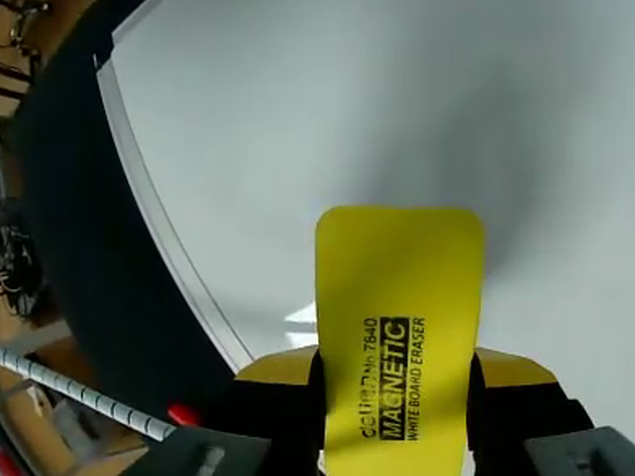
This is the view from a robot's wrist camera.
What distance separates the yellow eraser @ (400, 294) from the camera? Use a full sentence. The z-distance from the camera to the yellow eraser @ (400, 294) is 9cm.
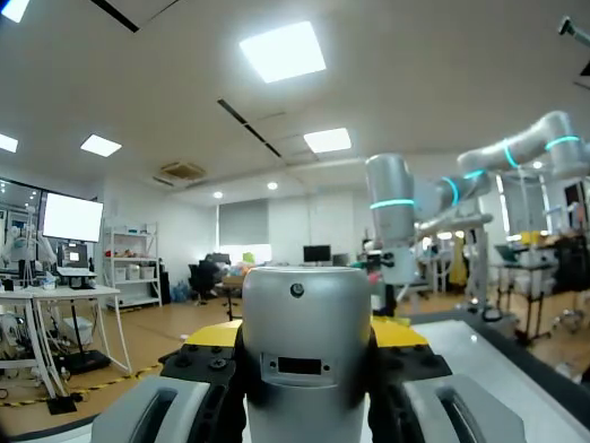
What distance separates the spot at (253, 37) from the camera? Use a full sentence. The z-distance from the camera to the spot at (253, 37) is 143cm.
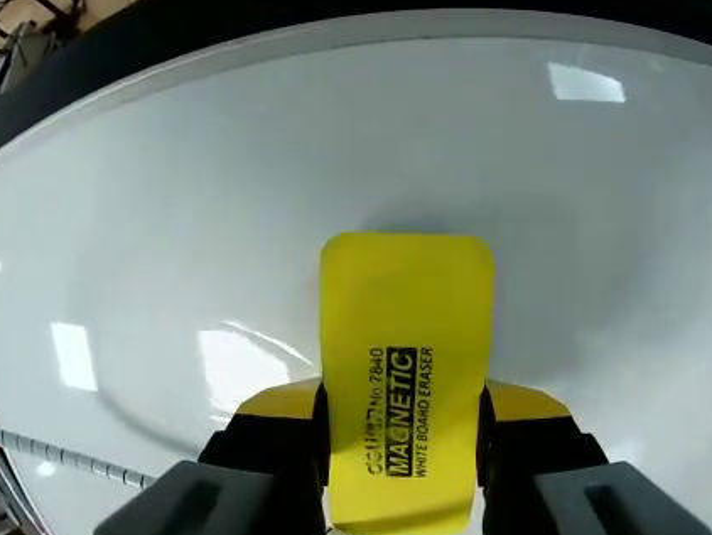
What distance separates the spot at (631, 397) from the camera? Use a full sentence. The z-distance from the camera to the spot at (631, 397) is 11cm.
